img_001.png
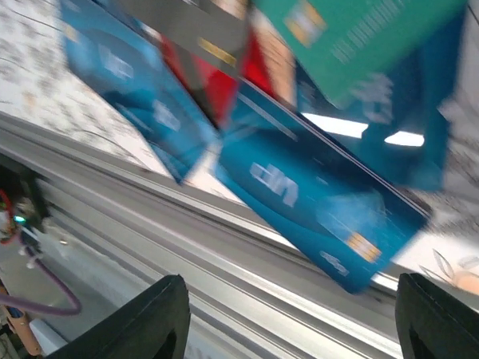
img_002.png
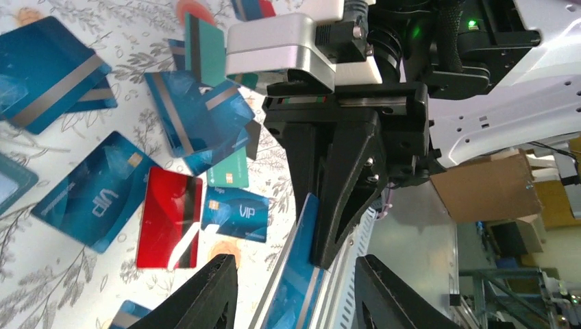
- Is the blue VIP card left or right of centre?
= left
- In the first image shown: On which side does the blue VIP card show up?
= right
